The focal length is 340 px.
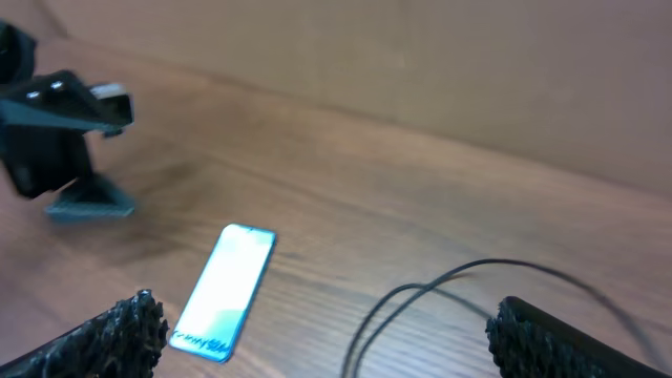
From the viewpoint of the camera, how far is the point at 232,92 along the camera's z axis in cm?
62.4

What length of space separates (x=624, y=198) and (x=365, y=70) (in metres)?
0.370

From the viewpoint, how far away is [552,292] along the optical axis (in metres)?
0.369

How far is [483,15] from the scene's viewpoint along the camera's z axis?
1.172 ft

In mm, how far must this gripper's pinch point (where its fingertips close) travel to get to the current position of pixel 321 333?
306

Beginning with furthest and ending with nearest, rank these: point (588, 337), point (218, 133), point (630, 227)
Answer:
point (218, 133), point (630, 227), point (588, 337)

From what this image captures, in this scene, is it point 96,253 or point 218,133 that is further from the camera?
point 218,133

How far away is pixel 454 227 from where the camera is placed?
0.425 m

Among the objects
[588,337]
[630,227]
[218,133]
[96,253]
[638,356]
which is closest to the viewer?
[588,337]

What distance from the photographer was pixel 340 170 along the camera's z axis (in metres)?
0.495

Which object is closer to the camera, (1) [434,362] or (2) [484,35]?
(1) [434,362]

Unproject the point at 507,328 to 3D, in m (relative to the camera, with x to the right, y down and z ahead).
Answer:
(0.046, 0.037, 0.089)

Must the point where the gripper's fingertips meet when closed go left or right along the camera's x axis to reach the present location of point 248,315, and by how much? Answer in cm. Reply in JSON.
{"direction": "left", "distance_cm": 9.8}

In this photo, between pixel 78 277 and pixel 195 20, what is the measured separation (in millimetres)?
433

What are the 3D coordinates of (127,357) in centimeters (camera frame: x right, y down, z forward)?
(-4.8, 4.0, 8.0)

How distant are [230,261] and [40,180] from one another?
0.211 meters

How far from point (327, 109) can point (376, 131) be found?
0.320ft

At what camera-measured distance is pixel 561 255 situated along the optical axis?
15.34 inches

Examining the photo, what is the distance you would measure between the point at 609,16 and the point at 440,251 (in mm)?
283

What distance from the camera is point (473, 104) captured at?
44.7 centimetres

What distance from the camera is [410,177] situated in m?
0.474

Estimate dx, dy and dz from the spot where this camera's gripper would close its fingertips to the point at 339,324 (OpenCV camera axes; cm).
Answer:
(0.7, 11.7, 28.2)

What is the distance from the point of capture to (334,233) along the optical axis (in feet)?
1.443

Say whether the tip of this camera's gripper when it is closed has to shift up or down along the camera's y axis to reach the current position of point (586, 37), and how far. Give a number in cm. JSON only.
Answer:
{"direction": "up", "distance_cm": 18.2}

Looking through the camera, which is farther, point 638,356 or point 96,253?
point 96,253

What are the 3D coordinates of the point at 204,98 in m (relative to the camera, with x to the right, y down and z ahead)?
(-0.238, -0.165, 0.627)

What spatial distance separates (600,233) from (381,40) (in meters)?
0.353
